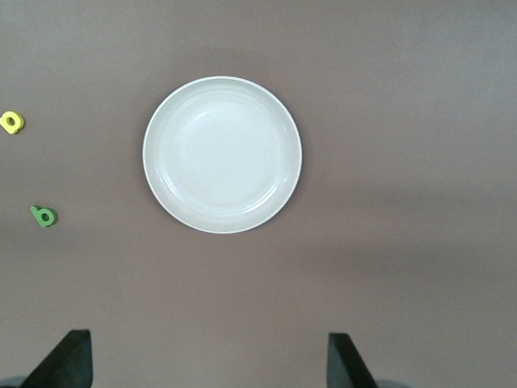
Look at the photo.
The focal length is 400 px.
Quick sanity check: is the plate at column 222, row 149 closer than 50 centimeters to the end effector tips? yes
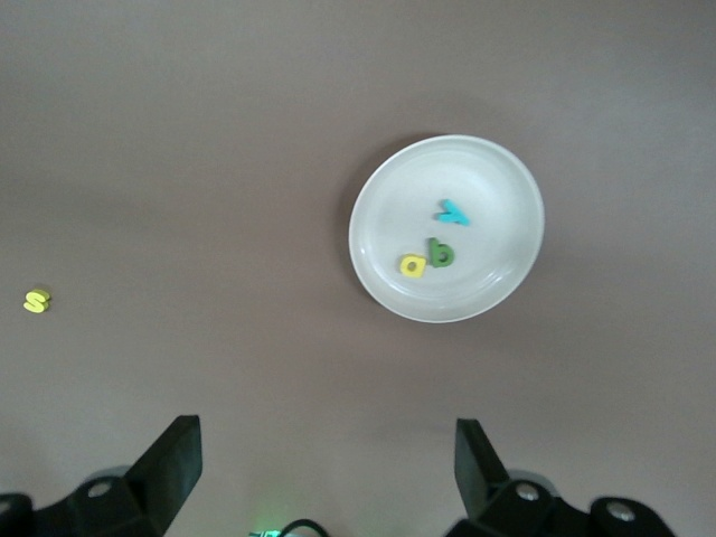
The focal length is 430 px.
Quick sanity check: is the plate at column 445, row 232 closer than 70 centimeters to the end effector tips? yes
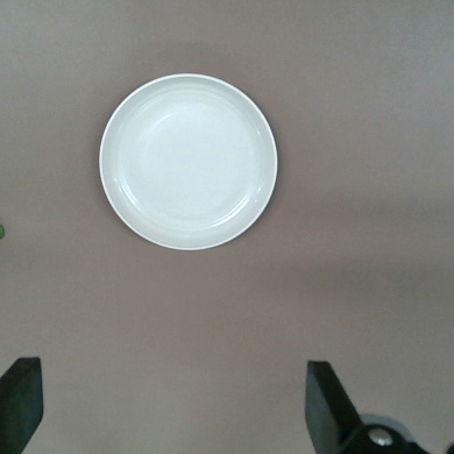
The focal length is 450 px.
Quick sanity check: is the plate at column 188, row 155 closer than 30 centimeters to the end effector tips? no
